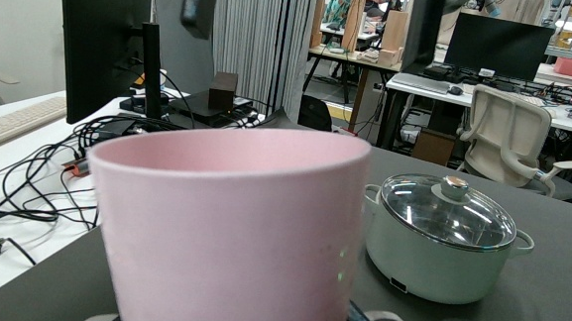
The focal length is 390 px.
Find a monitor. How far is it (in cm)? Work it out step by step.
Location: (510, 48)
Edge pixels: (451, 39), (542, 55)
Span in pixels = sqrt((542 - 451)^2 + (55 - 39)^2) = 92 px
Real span ≈ 52.3 cm
Distance from the camera = focal length * real span / span in pixels = 390 * 52.3 / 92 = 221.7 cm
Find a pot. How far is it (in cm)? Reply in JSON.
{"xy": [441, 238], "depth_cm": 60.4}
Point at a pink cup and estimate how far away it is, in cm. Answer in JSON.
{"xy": [232, 226], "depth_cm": 7.4}
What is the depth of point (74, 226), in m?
0.73
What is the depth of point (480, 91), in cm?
185.6
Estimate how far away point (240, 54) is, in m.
2.54
